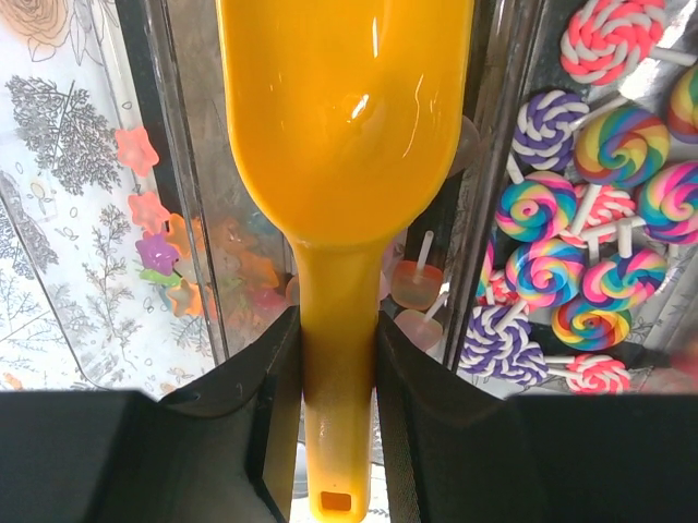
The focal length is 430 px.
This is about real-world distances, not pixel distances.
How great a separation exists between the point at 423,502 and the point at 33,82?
23.0cm

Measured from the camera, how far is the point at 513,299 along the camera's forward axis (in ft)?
0.554

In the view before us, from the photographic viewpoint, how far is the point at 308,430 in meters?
0.130

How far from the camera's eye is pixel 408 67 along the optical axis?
0.099 m

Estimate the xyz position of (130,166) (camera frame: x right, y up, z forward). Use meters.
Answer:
(-0.096, 0.046, 0.195)

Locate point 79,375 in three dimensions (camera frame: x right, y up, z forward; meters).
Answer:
(-0.198, -0.083, 0.321)

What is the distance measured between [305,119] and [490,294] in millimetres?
104

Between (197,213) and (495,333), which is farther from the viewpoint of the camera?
(197,213)

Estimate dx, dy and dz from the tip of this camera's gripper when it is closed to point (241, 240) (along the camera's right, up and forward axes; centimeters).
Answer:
(-4.5, 3.0, 5.0)

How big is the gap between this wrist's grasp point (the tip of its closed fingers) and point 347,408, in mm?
35

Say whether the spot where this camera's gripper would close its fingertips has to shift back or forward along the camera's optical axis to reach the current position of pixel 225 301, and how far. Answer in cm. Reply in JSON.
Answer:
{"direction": "forward", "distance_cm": 7.1}

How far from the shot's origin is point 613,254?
0.147 meters

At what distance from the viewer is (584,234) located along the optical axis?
0.146 metres

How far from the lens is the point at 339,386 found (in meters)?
0.121

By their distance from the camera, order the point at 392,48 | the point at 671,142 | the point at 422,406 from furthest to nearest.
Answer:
the point at 671,142
the point at 392,48
the point at 422,406

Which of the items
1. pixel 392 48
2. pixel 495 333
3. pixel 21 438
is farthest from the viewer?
pixel 495 333

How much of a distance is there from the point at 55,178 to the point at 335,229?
18.6 centimetres

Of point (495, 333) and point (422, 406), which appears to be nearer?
point (422, 406)

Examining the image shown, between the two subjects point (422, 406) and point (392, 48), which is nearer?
point (422, 406)

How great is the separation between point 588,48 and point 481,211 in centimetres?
5.9

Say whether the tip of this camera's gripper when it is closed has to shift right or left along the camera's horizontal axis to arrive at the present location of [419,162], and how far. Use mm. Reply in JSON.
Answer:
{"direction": "right", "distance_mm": 21}

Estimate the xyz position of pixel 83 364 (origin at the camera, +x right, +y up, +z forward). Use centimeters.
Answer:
(-18.8, -7.3, 31.1)

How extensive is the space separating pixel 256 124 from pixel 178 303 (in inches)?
6.03

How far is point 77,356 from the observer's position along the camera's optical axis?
0.308 metres

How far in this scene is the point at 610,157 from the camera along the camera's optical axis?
0.429 feet

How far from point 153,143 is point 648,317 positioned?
21.4 centimetres

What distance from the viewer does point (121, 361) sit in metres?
0.293
